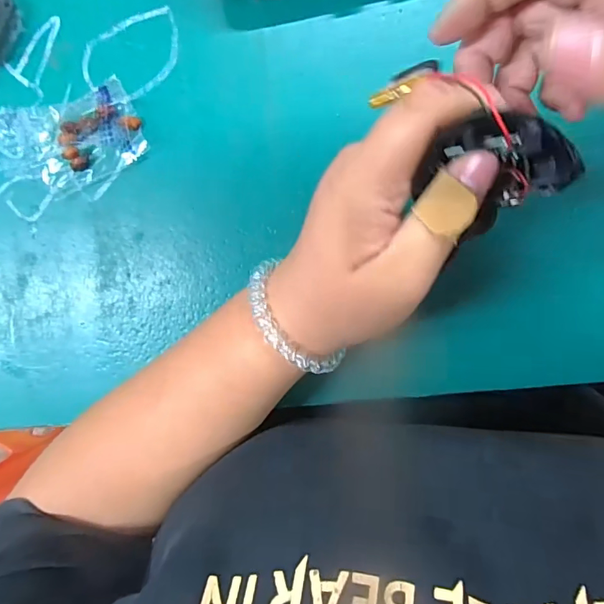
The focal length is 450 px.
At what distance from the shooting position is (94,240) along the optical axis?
11.51 inches

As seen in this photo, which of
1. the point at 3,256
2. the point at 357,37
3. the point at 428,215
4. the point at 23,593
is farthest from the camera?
the point at 3,256

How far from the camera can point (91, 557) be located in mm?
219

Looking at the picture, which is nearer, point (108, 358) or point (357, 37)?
point (357, 37)

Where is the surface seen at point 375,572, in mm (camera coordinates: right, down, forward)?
(27, 98, 170)

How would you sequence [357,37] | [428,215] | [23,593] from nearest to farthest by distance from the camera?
[428,215], [23,593], [357,37]

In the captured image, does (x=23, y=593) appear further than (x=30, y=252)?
No

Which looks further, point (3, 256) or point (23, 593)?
point (3, 256)

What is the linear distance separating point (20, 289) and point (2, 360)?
0.165ft

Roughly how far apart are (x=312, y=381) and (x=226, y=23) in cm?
23.2

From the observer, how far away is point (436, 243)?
0.164m

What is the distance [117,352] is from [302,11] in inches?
9.79

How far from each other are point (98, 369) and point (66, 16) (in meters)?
0.234

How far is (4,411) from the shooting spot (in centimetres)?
31.0

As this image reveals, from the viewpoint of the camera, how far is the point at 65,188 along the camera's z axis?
0.290 m

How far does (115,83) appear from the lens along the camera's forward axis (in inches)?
11.13

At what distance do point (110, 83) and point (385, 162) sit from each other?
0.221m

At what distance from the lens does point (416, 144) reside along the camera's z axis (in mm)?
150

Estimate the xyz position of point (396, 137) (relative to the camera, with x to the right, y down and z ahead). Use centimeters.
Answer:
(3.2, -5.5, 15.0)

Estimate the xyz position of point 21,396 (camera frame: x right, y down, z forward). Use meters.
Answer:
(-0.193, 0.064, 0.307)

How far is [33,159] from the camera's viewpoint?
0.291 metres

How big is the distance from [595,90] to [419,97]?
0.048 m

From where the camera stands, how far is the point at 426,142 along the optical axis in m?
0.150
